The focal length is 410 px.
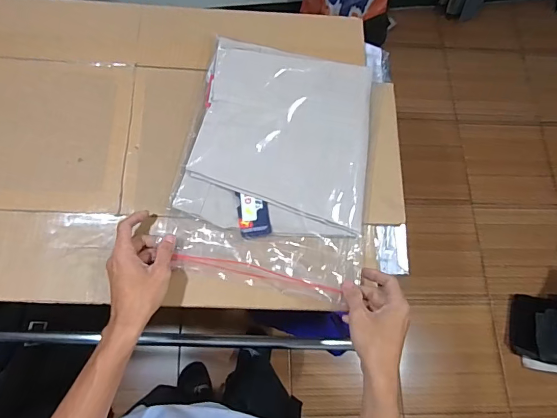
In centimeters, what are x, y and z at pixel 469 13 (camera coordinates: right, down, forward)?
(92.6, -95.3, 204.6)

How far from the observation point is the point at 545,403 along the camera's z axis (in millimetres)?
1628

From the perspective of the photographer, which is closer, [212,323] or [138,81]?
[138,81]

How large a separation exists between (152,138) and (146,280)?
0.238m

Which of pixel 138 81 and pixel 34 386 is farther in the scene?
pixel 34 386

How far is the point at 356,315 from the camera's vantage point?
52.1cm

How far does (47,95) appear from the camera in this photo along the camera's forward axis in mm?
624

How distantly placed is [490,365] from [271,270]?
4.736 feet

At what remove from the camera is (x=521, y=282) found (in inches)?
71.13

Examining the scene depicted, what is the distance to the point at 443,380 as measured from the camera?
167.8 cm

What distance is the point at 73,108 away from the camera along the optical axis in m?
0.626

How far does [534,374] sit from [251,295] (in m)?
1.554

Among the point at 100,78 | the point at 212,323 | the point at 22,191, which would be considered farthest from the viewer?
the point at 212,323

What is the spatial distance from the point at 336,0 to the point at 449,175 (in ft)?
2.978

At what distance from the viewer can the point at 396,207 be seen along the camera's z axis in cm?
64.3

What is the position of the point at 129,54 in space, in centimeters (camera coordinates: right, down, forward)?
(-25.2, -26.0, 67.3)

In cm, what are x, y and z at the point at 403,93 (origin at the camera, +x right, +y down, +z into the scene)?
(62.2, -57.5, 207.3)

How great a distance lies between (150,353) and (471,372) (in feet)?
4.093

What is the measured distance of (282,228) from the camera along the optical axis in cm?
59.7

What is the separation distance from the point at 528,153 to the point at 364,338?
1749mm

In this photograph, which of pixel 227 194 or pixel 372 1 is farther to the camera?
pixel 372 1

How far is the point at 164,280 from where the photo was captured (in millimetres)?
512

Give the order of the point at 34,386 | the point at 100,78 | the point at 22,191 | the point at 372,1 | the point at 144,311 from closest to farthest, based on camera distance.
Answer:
1. the point at 144,311
2. the point at 22,191
3. the point at 100,78
4. the point at 34,386
5. the point at 372,1
